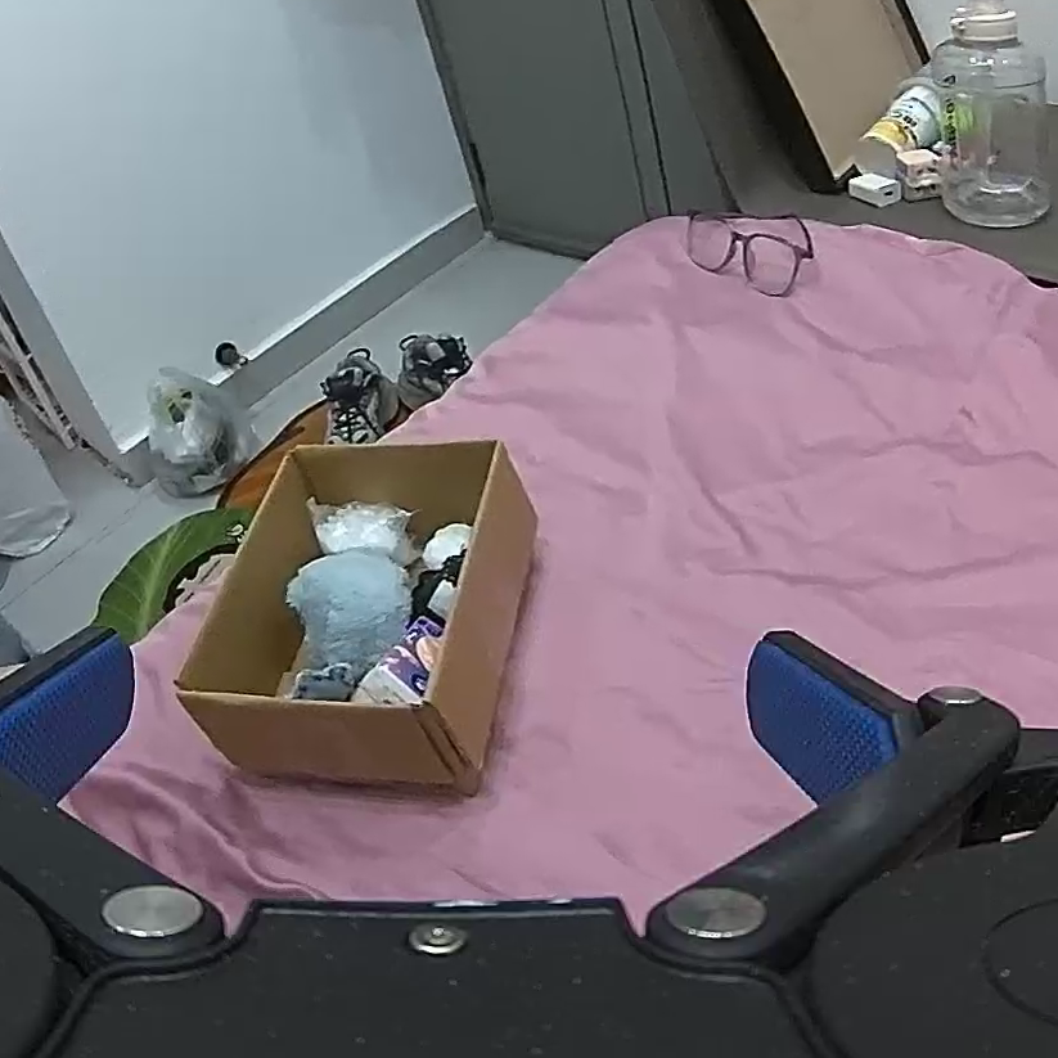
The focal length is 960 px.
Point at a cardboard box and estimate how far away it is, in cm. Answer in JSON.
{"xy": [433, 743], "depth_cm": 46.9}
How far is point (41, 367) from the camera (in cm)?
166.5
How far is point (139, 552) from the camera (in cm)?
151.5
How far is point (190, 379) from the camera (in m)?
1.565
